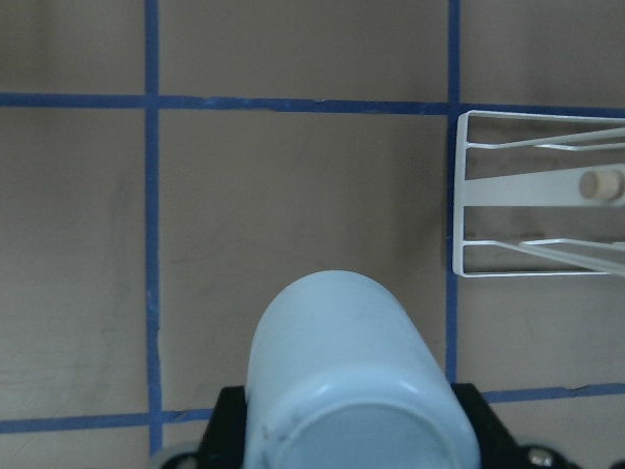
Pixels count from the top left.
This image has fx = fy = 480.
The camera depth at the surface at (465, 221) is 0.396 meters.
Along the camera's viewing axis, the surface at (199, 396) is 0.374 meters out.
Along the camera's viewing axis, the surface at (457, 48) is 0.389 meters out.
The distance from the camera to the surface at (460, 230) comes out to 0.385 meters.
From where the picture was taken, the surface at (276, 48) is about 0.369 meters away.
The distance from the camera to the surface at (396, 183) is 0.388 meters.
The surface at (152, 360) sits 0.368 meters from the camera.
